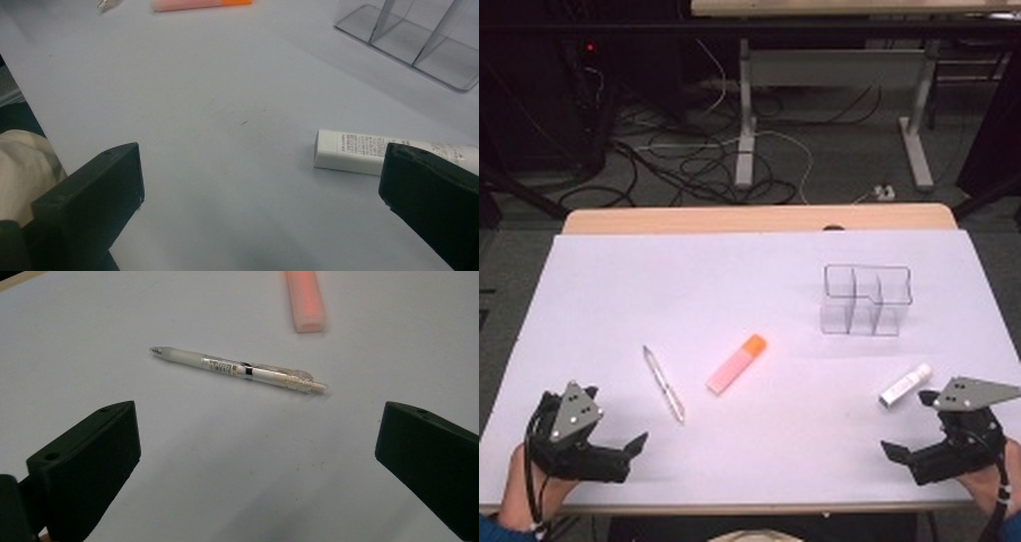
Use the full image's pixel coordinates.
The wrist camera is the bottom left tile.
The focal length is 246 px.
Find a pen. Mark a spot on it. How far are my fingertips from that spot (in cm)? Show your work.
Where the fingertips would meet: at (260, 422), depth ~ 11.4 cm
Pen: at (238, 369), depth ~ 18.9 cm
Ahead = object depth - fingertip depth = 18.9 - 11.4 = 7.5 cm
Right of the fingertips ~ -1.1 cm
Down from the fingertips ~ -3.6 cm
Distance = sqrt(ahead**2 + right**2 + down**2) = sqrt(7.5**2 + (-1.1)**2 + (-3.6)**2) = 8.4 cm
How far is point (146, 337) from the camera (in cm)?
23.4
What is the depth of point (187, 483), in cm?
15.5
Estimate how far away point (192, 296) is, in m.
0.26
